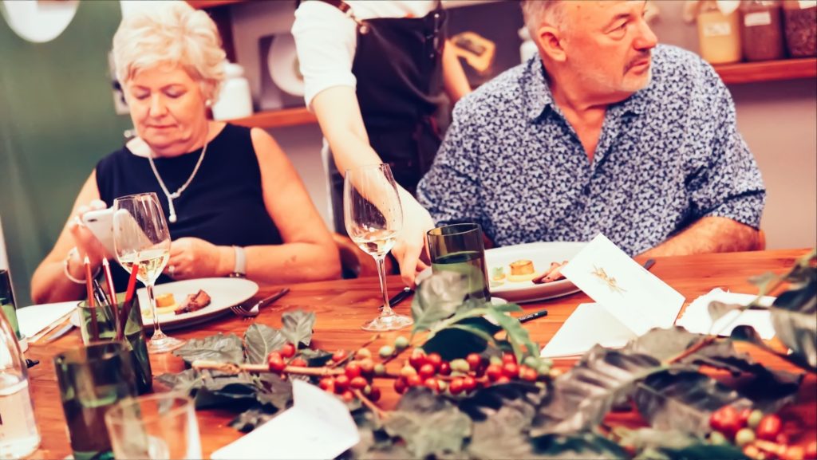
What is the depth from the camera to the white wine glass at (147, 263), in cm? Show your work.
Edge pixels: (136, 193), (155, 353)
Actual size across the view ≈ 26.4 cm
Apparent size = √((155 - 136)² + (353 - 193)²) = 161 px
Focal length ≈ 860 px
Depth = focal length × actual size / apparent size = 860 × 26.4 / 161 = 141.0 cm
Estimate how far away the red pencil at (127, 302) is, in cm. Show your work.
Edge pixels: (137, 265), (118, 339)
Actual size across the view ≈ 10.4 cm
Apparent size = √((137 - 118)² + (339 - 265)²) = 76 px
Depth = focal length × actual size / apparent size = 860 × 10.4 / 76 = 117.7 cm
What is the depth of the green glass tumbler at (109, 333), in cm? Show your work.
Edge pixels: (122, 292), (143, 394)
Actual size across the view ≈ 14.0 cm
Apparent size = √((143 - 122)² + (394 - 292)²) = 104 px
Depth = focal length × actual size / apparent size = 860 × 14.0 / 104 = 115.8 cm
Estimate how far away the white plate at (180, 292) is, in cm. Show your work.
Edge pixels: (139, 308), (259, 289)
Actual size across the view ≈ 23.3 cm
Apparent size = √((259 - 139)² + (308 - 289)²) = 121 px
Depth = focal length × actual size / apparent size = 860 × 23.3 / 121 = 165.6 cm
